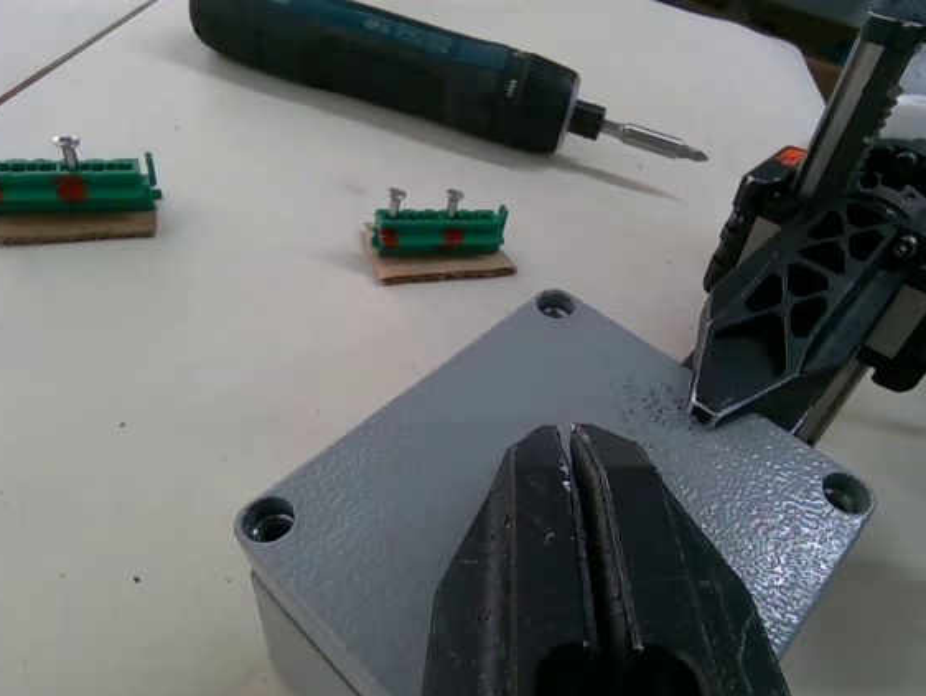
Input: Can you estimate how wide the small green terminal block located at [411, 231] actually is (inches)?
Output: Looks like 0.6 in.
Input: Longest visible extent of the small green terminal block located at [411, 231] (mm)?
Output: close to 46 mm
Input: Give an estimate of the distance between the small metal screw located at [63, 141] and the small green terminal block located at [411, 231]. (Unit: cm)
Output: Somewhere around 10.2 cm.
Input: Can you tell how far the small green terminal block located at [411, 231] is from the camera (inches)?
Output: 8.5 in from the camera.
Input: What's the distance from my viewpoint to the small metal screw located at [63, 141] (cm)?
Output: It's 18.3 cm away.
